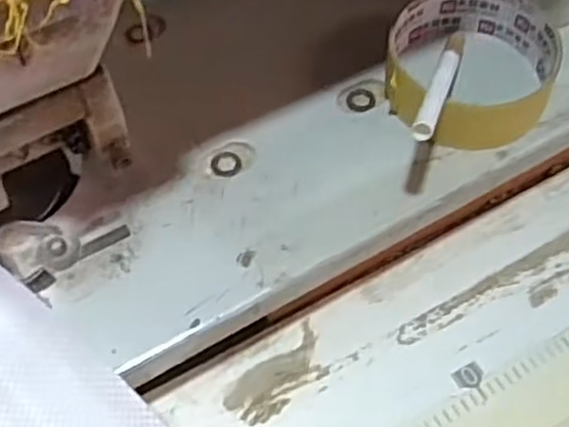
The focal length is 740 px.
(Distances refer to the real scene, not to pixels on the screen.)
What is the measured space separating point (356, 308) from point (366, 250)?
4.8 centimetres

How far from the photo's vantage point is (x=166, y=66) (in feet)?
1.273

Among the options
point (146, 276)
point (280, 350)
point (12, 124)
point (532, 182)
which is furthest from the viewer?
point (532, 182)

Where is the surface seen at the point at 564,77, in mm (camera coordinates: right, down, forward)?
(141, -69, 367)

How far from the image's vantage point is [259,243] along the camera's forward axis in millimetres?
325

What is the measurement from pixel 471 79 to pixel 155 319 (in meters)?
0.196

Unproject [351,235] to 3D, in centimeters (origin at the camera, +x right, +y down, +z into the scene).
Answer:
(3.0, 0.9, 32.5)

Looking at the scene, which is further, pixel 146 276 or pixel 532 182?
pixel 532 182

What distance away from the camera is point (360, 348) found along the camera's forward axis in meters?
0.353

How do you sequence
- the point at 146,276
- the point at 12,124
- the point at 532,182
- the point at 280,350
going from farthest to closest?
1. the point at 532,182
2. the point at 280,350
3. the point at 146,276
4. the point at 12,124

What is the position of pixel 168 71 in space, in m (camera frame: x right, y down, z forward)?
(-0.060, -0.073, 0.387)

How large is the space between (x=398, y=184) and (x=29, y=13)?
182 mm

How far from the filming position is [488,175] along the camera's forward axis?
342 millimetres

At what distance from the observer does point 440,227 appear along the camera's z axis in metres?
0.385

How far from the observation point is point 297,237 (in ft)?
1.068

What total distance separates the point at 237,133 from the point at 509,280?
0.154 meters

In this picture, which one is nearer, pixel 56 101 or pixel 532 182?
pixel 56 101

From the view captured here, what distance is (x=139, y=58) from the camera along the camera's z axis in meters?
0.389

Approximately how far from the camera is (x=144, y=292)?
1.037 feet

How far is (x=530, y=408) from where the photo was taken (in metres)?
0.332

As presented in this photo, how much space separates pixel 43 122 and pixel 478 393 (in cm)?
22.2

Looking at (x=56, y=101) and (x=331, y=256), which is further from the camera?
(x=331, y=256)
